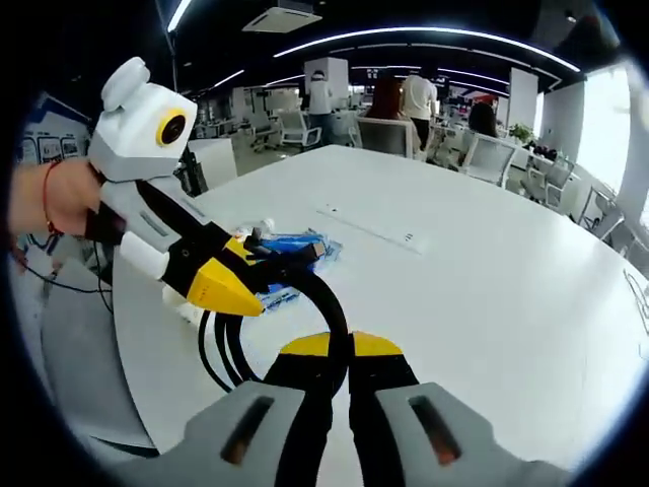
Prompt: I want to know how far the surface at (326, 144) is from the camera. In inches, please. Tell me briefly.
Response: 127.3 in or so.

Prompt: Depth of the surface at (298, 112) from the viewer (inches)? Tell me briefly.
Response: Around 109.1 in.

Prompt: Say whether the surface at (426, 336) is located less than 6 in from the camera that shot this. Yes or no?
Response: No

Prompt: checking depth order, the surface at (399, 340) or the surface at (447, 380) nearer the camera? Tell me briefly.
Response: The surface at (447, 380).

